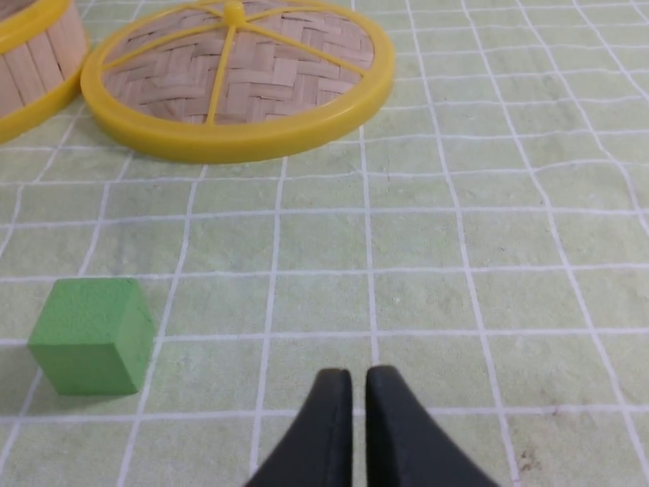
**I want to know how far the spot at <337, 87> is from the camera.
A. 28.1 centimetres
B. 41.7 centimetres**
B

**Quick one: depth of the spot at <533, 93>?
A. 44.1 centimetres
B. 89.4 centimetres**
A

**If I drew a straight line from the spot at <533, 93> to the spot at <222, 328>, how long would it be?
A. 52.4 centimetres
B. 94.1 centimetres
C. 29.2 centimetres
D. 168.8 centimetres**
C

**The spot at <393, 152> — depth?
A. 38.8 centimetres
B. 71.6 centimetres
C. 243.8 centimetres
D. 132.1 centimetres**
A

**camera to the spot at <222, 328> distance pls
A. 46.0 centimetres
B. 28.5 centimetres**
B

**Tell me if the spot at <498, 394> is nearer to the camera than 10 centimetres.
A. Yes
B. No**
B

